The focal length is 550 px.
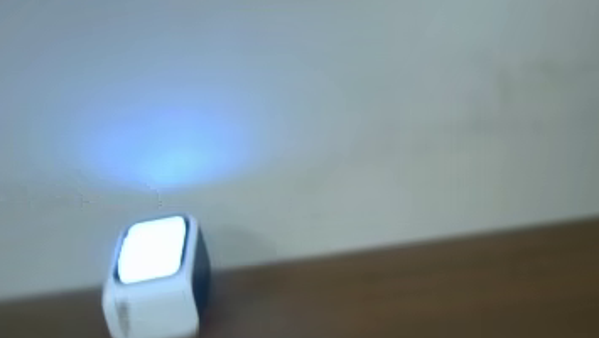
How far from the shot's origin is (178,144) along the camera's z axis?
0.649 m

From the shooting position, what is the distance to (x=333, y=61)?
0.590 meters

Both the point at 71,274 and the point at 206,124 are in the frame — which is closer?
the point at 206,124

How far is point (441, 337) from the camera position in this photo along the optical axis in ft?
1.558

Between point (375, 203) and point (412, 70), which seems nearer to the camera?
point (412, 70)

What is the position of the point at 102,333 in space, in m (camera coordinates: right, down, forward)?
(-0.209, 0.178, 0.617)

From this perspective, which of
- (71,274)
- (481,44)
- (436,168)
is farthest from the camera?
(71,274)

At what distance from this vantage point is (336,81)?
0.597m

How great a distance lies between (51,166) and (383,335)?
43.5cm

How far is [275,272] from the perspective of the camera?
657 millimetres

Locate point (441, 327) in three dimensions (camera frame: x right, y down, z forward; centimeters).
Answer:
(13.1, 14.6, 48.8)

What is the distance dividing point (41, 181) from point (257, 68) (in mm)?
297

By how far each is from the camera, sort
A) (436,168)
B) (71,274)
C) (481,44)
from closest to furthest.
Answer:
1. (481,44)
2. (436,168)
3. (71,274)

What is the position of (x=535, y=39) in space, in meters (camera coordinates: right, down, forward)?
(0.248, -0.136, 0.549)

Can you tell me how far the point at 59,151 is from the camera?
67.3 cm

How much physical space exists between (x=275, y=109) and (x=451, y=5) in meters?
0.217

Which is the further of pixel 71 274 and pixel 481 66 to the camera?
pixel 71 274

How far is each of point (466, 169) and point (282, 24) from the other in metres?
0.258

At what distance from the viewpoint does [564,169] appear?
23.38 inches

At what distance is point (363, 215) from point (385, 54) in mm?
190

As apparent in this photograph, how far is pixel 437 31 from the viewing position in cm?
56.2

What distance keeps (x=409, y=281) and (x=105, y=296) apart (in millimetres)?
308

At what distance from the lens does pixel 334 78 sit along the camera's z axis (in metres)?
0.596
